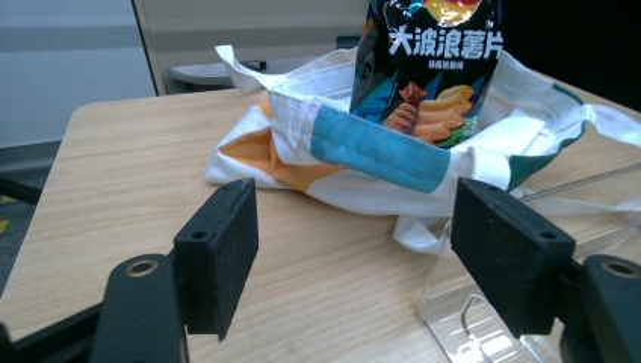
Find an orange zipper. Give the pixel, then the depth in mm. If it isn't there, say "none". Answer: none
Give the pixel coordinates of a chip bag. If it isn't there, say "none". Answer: (427,68)
